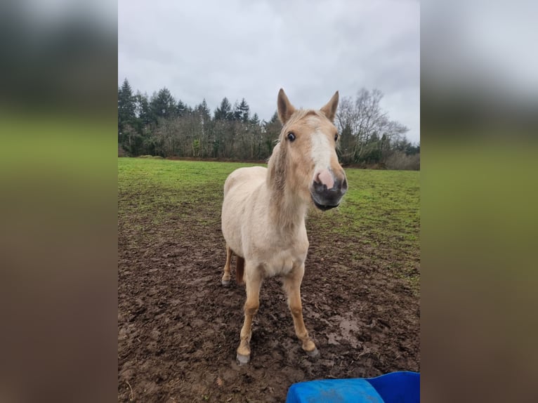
> distance from camera to the horse at <282, 210>? Measure in m. Return JSON.
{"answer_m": 1.47}
